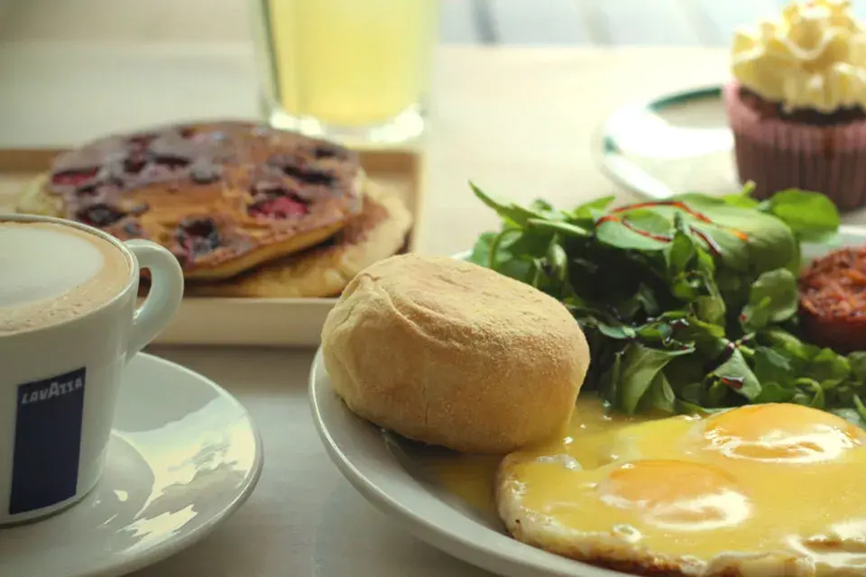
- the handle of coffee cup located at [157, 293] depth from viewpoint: 555 millimeters.
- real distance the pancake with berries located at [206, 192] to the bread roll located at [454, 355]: 231 millimeters.
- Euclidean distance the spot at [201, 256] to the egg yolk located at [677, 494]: 237 millimeters.
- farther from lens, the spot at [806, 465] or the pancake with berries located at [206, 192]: The pancake with berries located at [206, 192].
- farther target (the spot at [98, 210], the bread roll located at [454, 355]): The spot at [98, 210].
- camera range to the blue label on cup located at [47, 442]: 509 millimeters.
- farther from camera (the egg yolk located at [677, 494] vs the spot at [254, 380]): The spot at [254, 380].
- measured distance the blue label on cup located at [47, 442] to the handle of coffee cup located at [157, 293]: 67 millimeters.
